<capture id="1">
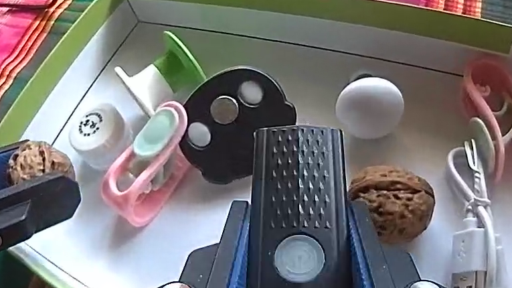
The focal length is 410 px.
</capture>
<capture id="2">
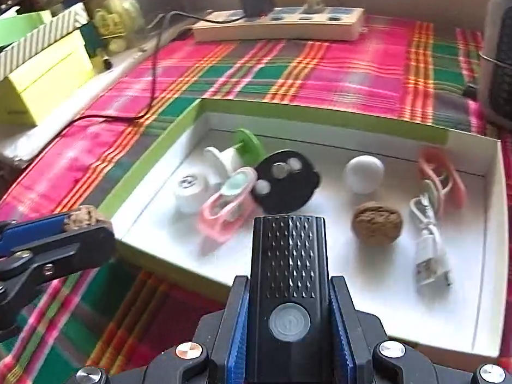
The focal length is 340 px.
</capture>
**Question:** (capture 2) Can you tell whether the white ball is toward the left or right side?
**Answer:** right

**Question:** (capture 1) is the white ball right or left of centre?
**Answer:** right

